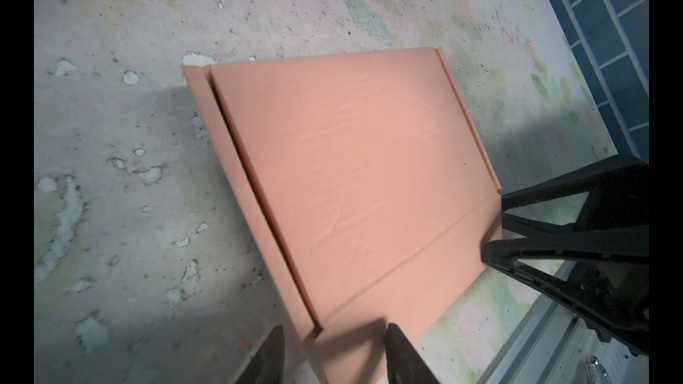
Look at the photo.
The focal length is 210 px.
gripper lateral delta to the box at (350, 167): right by 1cm
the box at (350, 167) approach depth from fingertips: 4cm
